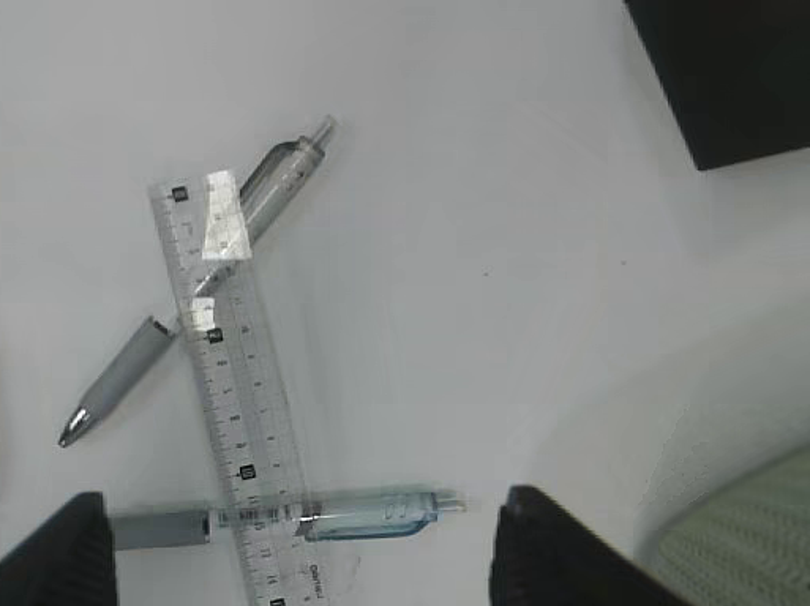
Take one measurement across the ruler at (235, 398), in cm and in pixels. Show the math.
Real size ≈ 3.0 cm
Edges: (203, 406), (283, 387)
Size in the image = √((283 − 203)² + (406 − 387)²) = 82 px
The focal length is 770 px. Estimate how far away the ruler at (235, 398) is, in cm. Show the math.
Depth = focal length × real size / size in the image = 770 × 3.0 / 82 = 28.2 cm
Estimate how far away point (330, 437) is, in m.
0.29
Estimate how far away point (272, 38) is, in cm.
27.6
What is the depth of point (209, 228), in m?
0.28
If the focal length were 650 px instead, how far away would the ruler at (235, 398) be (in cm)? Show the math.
Depth = focal length × real size / size in the image = 650 × 3.0 / 82 = 23.8 cm
